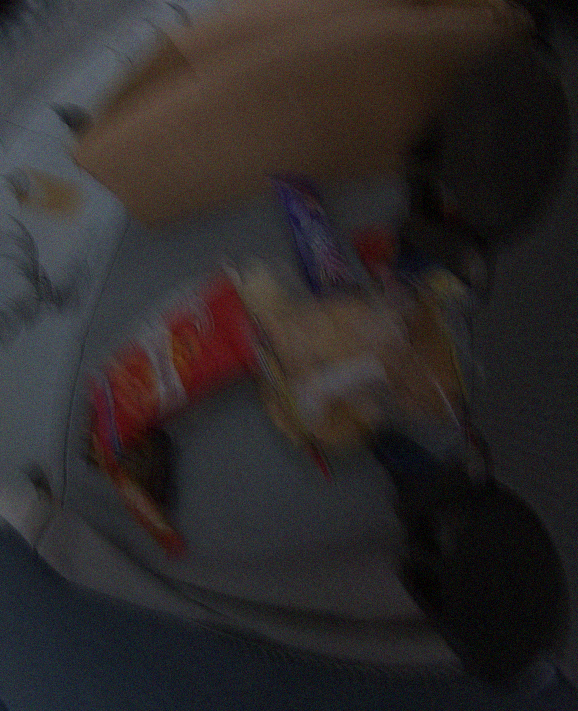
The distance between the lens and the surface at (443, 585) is 61 mm.
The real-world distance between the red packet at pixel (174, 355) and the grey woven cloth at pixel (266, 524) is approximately 117 mm.
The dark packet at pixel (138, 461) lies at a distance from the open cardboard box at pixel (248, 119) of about 246 mm.
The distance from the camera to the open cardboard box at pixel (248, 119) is 172 mm.
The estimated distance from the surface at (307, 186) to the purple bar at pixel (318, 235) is 58 mm.
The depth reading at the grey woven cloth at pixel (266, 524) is 182 mm.
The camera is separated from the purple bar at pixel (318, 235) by 196 mm.
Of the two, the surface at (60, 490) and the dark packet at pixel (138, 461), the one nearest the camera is the dark packet at pixel (138, 461).
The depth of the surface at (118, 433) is 198 mm.
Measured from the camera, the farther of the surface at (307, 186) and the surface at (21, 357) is the surface at (21, 357).
